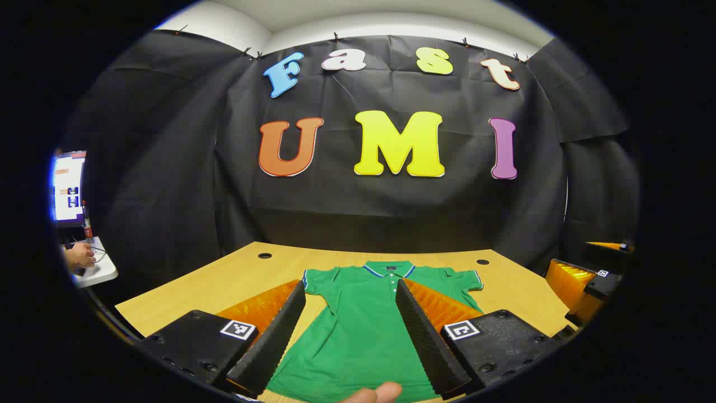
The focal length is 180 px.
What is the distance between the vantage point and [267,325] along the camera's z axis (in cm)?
6.9

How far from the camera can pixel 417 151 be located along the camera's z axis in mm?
610

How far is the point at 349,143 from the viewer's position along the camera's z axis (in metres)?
0.635

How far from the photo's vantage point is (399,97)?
0.599 meters

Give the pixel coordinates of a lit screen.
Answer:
(68, 187)

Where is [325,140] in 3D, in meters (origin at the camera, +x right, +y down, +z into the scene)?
(-0.119, -0.272, 0.638)

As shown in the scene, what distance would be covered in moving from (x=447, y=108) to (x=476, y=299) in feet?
2.497

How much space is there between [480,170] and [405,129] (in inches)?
13.92

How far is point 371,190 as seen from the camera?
0.633 meters

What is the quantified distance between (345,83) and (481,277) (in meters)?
0.969

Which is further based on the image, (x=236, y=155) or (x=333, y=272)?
(x=236, y=155)

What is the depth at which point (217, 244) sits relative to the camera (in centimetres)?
67.9

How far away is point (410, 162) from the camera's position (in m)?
0.618

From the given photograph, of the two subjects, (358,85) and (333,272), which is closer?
(333,272)

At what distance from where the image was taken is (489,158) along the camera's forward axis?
571 mm

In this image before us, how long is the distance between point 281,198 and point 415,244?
56.0 centimetres

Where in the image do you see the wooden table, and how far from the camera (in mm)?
(224,280), 341 mm

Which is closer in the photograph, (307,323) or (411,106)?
(307,323)

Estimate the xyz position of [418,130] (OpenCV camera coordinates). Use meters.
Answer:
(0.232, -0.318, 0.603)

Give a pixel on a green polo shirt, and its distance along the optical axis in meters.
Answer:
(358,330), 0.244 meters
